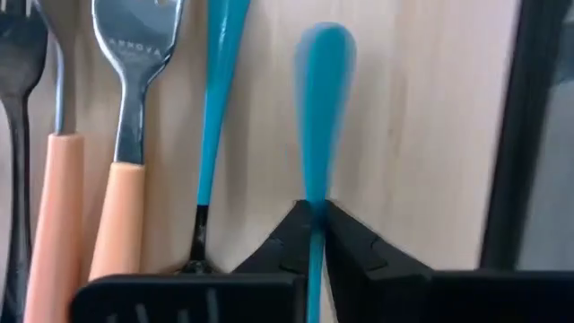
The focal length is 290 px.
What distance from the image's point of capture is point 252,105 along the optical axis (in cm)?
11.6

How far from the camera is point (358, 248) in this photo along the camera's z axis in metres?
0.068

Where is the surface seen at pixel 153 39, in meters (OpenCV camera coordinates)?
(-0.045, -0.041, 0.095)

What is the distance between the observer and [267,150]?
0.120 m

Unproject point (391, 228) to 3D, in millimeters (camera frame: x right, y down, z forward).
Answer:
(49, 31, 138)

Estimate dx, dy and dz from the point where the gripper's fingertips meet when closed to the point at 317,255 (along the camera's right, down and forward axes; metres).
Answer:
(-0.001, 0.011, -0.014)

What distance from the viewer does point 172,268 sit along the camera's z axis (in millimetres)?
123

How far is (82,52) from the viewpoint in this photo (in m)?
0.094

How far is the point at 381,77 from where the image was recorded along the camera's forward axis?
0.397 feet

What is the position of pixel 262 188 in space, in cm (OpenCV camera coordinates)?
(-1.1, 1.1, 12.4)

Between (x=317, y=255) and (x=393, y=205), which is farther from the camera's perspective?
(x=393, y=205)

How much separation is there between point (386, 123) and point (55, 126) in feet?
0.413

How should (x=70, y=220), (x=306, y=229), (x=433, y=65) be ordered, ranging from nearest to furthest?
(x=306, y=229)
(x=70, y=220)
(x=433, y=65)

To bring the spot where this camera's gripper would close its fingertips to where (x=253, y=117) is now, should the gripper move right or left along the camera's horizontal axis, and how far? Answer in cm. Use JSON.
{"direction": "left", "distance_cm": 2.4}

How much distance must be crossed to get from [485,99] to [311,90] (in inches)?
3.29

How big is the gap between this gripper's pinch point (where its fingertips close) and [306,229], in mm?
31

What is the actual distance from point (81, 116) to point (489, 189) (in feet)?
0.581

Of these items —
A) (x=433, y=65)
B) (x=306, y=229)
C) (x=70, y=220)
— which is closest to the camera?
(x=306, y=229)

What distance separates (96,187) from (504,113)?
17.5 centimetres

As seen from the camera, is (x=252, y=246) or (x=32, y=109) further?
(x=252, y=246)

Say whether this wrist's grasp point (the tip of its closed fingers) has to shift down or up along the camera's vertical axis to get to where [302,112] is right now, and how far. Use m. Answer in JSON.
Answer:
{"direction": "up", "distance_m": 0.040}

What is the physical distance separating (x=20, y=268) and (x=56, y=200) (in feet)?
0.123

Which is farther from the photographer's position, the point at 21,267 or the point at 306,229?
the point at 21,267

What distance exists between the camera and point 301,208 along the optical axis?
0.317 feet

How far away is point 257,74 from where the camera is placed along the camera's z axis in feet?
0.372

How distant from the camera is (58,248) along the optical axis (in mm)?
100

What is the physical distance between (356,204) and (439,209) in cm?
4.3
